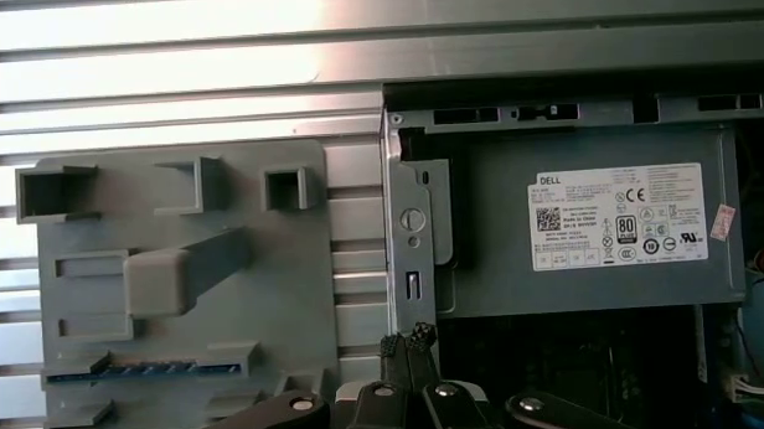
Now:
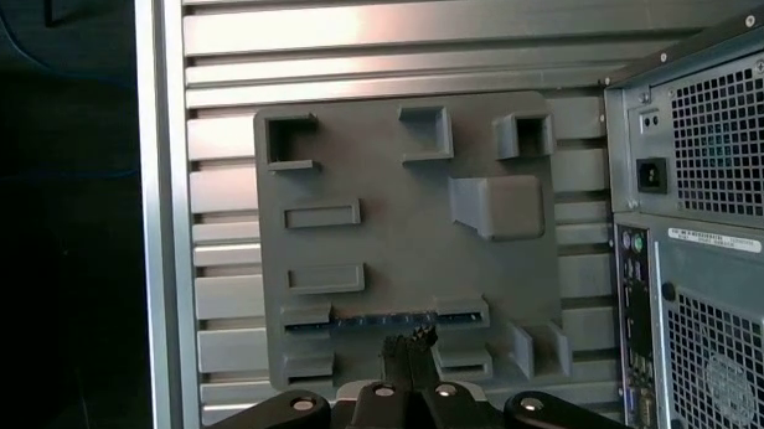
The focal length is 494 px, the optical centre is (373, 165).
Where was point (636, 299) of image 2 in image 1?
hidden
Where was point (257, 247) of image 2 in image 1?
[38, 294]
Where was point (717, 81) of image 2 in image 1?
hidden
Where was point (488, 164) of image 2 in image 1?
[259, 214]
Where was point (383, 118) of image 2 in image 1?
[161, 167]
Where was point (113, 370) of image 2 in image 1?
hidden
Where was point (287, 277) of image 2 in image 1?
[58, 326]
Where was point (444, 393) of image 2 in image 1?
on the gripper
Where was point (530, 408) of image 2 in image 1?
on the gripper
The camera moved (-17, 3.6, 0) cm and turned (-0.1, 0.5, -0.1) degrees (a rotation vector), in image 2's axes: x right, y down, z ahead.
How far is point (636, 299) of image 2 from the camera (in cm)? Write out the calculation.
Same point in image 1: hidden, so can't triangulate
Depth by eye ~ 33.1 cm
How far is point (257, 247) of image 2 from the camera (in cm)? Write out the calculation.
Same point in image 1: (38, 294)
Lens distortion: small
Corrected for the turn = (38, 294) rotated by (0.1, -0.5, 0.1) degrees = (32, 293)
Disparity in x = 32 - 257 = -225 px
Pixels from centre = 32 - 373 = -341 px
Depth = (focal length * move right - pixels from centre * move ahead) / disparity = (494 * (-17) - (-341) * 0) / (-225) = (-8398 - 0) / (-225) = -8398 / (-225) = 37.3 cm
